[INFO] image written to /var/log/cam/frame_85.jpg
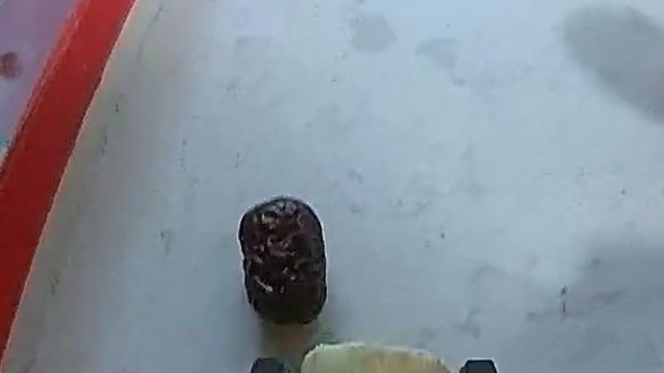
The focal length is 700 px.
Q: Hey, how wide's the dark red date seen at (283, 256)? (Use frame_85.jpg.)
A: Edge to edge, the dark red date seen at (283, 256) spans 1.6 centimeters.
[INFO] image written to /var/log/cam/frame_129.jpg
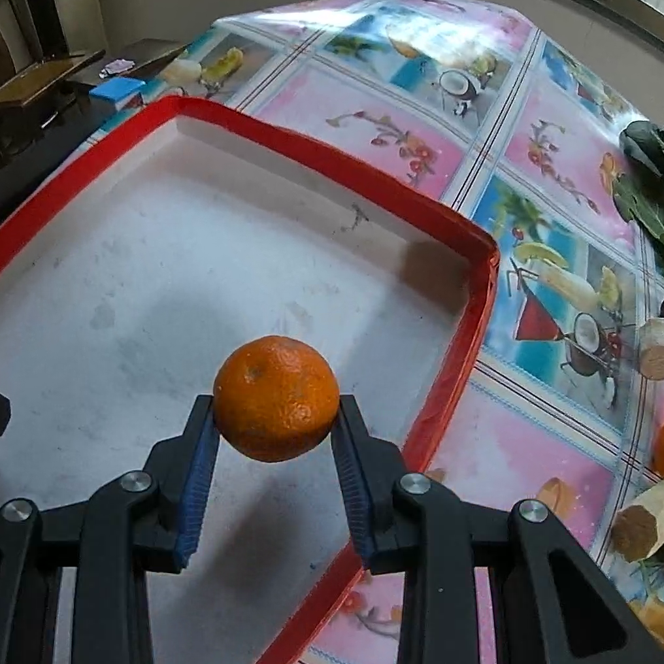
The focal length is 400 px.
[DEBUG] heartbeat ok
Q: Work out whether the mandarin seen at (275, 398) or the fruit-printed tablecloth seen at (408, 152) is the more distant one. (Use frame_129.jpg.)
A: Checking the mandarin seen at (275, 398) against the fruit-printed tablecloth seen at (408, 152), the farther from the camera turns out to be the fruit-printed tablecloth.
